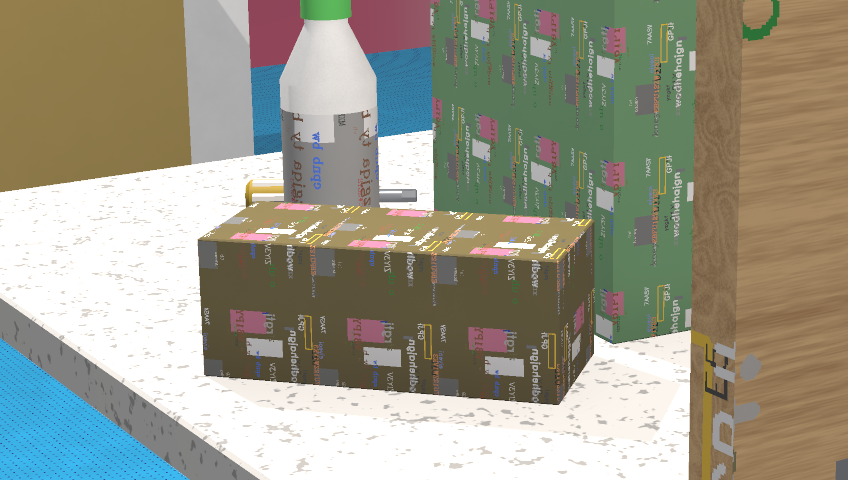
**how far between the surface at 395,359 and the surface at 70,55
a. 307 centimetres
b. 191 centimetres**
a. 307 centimetres

**What's the distance from my viewpoint to the surface at 70,55?
a. 261 centimetres
b. 114 centimetres
c. 395 centimetres
d. 173 centimetres**
c. 395 centimetres

**How much distance separates the camera from the box at 399,300?
a. 443 centimetres
b. 267 centimetres
c. 98 centimetres
d. 162 centimetres**
c. 98 centimetres

**Relative to the camera, is the surface at 366,383 nearer than the bottle at 329,113?
a. No
b. Yes**
b. Yes

**Looking at this photo, what's the depth of the surface at 405,360?
a. 336 centimetres
b. 182 centimetres
c. 98 centimetres
d. 620 centimetres**
c. 98 centimetres

